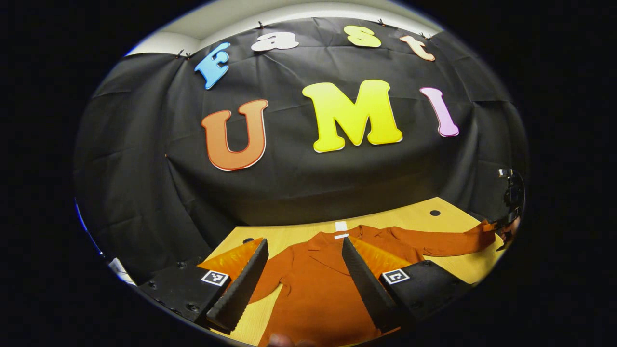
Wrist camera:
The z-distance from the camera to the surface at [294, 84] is 493 millimeters.
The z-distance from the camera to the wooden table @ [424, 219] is 482 millimeters.
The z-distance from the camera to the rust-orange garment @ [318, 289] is 286 millimeters.
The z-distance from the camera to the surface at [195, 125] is 539 millimeters.
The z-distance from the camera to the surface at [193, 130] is 541 millimeters.
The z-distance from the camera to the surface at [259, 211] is 661 millimeters.
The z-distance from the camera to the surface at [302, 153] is 554 millimeters.
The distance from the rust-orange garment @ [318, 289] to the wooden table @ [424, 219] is 511 millimeters.
